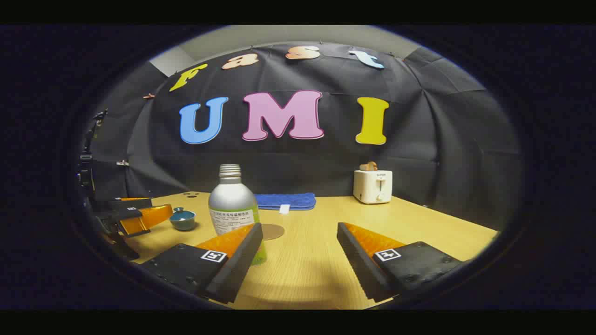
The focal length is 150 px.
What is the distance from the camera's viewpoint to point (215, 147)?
0.63 meters

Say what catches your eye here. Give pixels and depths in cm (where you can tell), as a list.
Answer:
- bottle (233, 206): 14.6 cm
- white toaster (372, 186): 48.7 cm
- teacup (182, 218)

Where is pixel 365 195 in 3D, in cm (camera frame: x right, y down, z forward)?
(25.0, 10.0, 51.3)

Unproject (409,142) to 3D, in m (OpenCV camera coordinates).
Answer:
(0.556, -0.170, 0.578)

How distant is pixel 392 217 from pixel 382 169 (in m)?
0.35

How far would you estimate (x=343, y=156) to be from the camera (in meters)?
0.65

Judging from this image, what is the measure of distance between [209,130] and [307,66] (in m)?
0.62

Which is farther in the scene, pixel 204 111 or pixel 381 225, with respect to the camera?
pixel 204 111

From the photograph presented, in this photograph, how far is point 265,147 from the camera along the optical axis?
64.6cm

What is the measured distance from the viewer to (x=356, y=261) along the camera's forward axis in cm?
8.1

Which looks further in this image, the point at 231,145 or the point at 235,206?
the point at 231,145

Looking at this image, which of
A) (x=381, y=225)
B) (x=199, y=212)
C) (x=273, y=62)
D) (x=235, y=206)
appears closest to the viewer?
(x=235, y=206)

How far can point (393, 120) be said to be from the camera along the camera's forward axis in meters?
0.58

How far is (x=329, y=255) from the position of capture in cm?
21.2

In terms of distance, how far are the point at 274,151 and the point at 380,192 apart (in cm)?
48.4

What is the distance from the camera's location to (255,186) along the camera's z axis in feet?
2.23

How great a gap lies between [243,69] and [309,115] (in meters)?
0.49

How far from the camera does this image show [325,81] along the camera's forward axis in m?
0.58
